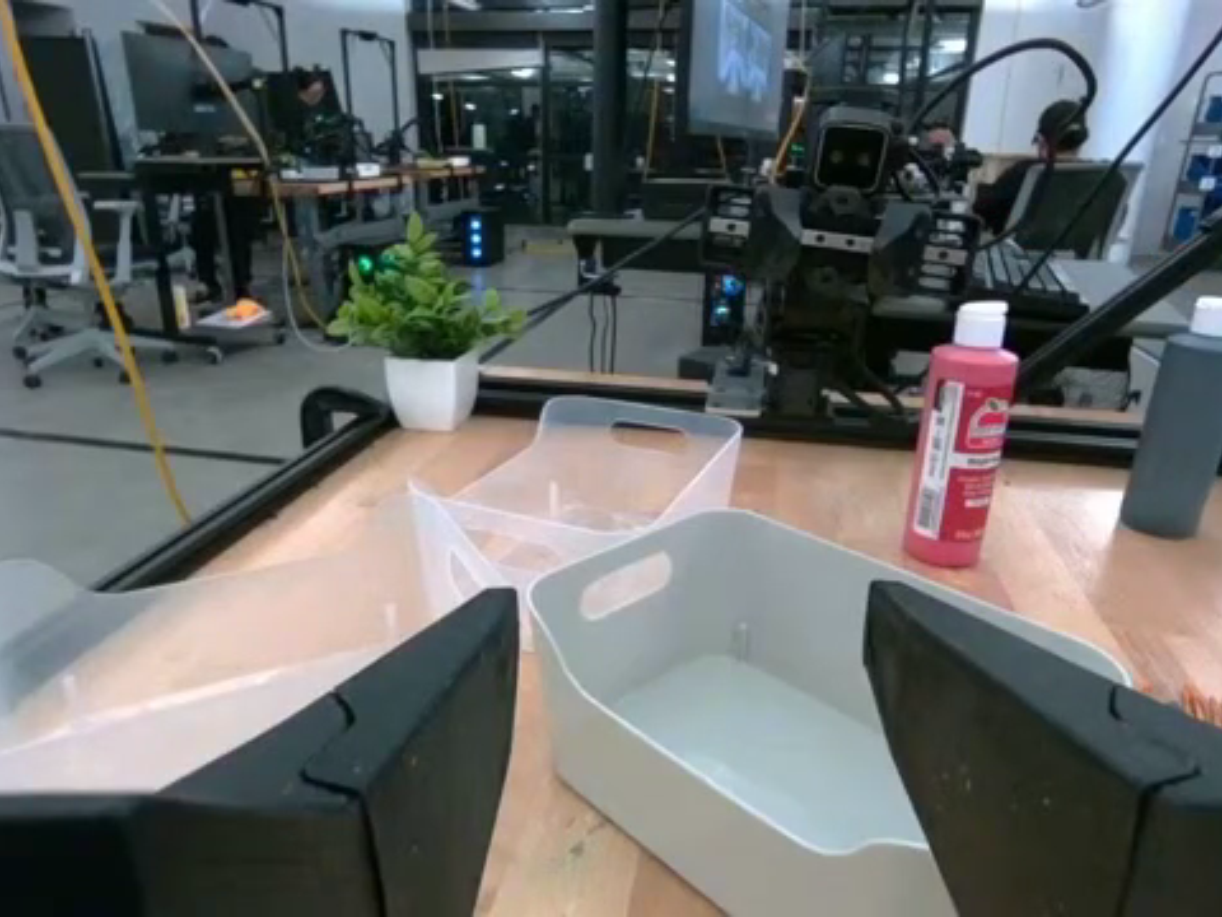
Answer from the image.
> How wide must the gripper open to fit around the bottle at (973, 365)?
A: 4.5 centimetres
B: 6.6 centimetres
C: 3.0 centimetres
A
> From the image, estimate how long the bottle at (973, 365) really is.
A: 8.3 centimetres
B: 16.2 centimetres
B
> Tell me the distance between the camera and the bottle at (973, 365).
A: 48.0 centimetres
B: 22.1 centimetres
A
